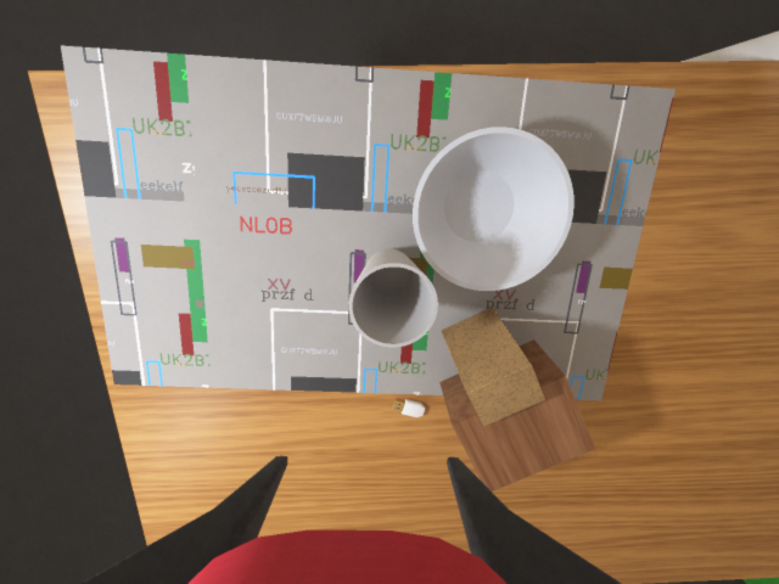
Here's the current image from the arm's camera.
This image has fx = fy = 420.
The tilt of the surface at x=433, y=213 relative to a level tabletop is 54 deg.
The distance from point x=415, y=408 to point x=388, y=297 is 14.2 centimetres.
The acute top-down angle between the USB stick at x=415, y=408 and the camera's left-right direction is 17 deg.
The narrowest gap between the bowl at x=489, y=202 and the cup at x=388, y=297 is 1.0 centimetres.
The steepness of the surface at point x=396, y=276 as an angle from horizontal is 0 deg.
